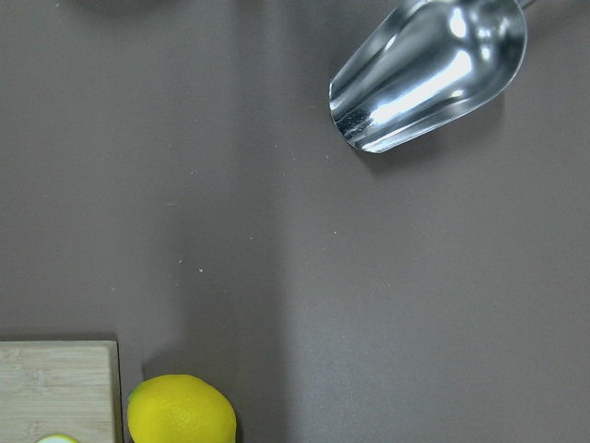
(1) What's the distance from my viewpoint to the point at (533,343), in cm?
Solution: 34.3
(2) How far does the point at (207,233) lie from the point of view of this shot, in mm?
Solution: 364
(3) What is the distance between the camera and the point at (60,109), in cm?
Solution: 37.2
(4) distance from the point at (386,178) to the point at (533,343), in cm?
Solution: 17.8
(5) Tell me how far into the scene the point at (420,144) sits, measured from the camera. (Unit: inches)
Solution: 13.6
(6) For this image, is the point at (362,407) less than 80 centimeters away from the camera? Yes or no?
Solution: yes
